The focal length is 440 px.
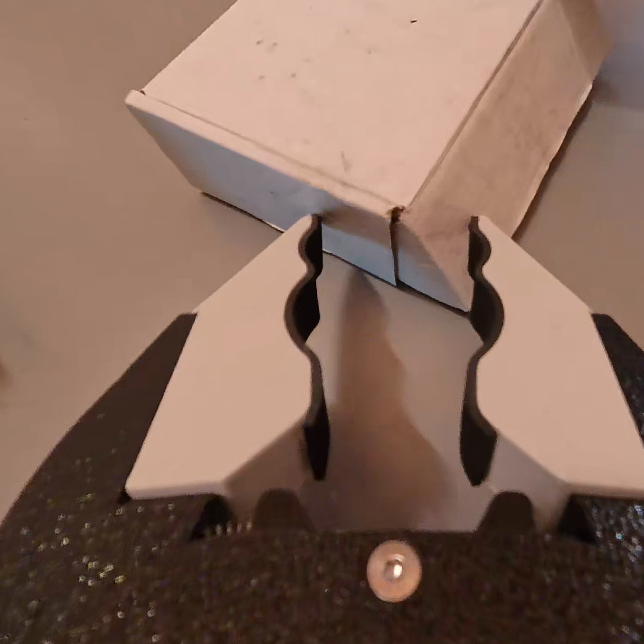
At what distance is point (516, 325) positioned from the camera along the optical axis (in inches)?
3.38

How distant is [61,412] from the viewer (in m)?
0.18

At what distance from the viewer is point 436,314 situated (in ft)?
0.55

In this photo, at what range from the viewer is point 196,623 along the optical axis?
5.3 centimetres

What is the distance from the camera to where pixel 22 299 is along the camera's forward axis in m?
0.20

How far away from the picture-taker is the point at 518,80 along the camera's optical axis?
14.0 centimetres

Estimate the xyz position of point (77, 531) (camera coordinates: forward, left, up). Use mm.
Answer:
(68, 30, -26)

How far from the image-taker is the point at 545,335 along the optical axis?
82 millimetres

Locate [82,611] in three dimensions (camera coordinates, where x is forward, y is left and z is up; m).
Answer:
(0.060, 0.025, -0.031)

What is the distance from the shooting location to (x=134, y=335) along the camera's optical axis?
0.621 ft

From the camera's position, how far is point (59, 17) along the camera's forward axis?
0.27 metres
